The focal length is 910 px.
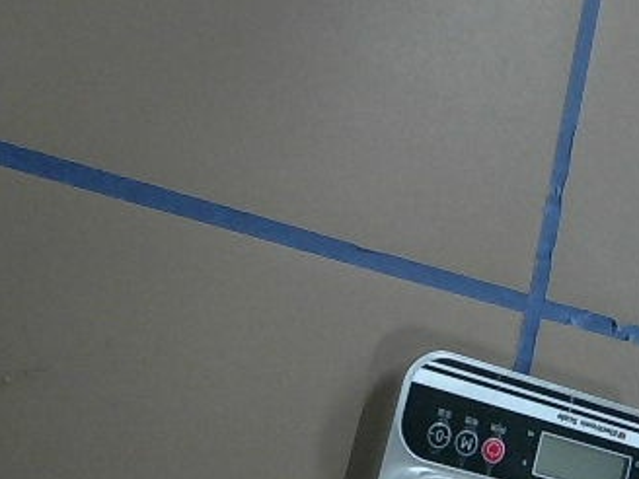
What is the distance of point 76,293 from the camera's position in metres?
0.394

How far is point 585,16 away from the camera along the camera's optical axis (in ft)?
1.579

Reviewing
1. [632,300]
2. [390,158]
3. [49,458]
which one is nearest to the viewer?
[49,458]

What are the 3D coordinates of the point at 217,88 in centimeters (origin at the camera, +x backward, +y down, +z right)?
(-42.0, -6.8, -4.6)

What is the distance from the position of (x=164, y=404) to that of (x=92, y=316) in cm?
4.9

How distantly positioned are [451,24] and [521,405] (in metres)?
0.192

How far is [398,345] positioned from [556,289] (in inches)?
3.64

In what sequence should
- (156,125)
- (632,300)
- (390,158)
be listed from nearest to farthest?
(156,125) → (390,158) → (632,300)

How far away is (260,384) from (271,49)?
0.155 meters

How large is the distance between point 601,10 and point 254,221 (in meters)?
0.222

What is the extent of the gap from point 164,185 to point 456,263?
0.480 feet

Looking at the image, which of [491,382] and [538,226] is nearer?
[491,382]

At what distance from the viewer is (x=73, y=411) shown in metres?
0.389

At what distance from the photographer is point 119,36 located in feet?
1.344

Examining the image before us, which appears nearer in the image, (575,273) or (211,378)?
(211,378)

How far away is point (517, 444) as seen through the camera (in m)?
0.426

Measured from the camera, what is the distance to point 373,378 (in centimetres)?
43.0

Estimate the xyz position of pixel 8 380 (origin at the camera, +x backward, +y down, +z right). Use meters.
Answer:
(-0.383, 0.059, -0.129)

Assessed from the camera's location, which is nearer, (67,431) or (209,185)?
(67,431)

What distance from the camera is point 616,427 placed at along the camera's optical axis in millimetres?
442

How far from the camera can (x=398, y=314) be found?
43.6 cm

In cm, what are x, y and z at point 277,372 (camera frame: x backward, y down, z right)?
(-41.6, 6.2, -1.9)

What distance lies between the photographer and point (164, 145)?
41.1 centimetres
